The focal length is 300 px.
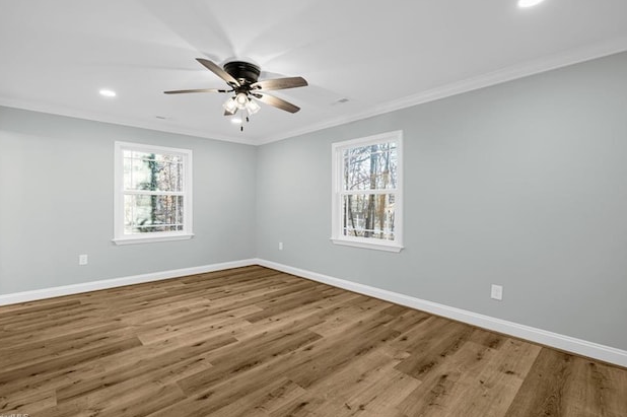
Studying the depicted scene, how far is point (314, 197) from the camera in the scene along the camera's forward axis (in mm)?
4839

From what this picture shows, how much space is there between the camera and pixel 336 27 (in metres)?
2.15

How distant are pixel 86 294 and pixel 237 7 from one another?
4046 mm

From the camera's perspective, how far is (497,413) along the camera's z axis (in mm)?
1799

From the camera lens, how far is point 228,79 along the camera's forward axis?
244 centimetres

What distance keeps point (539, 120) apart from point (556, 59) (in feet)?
1.63

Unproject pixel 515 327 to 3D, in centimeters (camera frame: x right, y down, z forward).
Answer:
(188, 111, 282)

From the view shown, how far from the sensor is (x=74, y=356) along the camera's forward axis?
7.76 ft

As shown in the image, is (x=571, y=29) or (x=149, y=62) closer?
(x=571, y=29)

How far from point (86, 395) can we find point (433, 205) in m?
3.42

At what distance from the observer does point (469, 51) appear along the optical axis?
248 cm

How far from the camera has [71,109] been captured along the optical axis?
12.8 feet

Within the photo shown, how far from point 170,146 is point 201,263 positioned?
2026 millimetres

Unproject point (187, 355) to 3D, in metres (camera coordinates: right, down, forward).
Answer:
(-1.02, 1.19, 2.42)

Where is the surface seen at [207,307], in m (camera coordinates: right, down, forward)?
(-1.25, 1.17, 3.51)

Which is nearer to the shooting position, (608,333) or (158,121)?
(608,333)

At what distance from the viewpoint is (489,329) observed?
2962 mm

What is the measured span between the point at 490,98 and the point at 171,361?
371cm

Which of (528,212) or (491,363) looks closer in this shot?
(491,363)

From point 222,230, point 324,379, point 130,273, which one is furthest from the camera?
point 222,230

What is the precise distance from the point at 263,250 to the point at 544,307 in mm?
4331

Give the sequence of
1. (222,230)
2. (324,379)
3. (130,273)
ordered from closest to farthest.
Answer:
(324,379) → (130,273) → (222,230)

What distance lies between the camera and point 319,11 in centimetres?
197
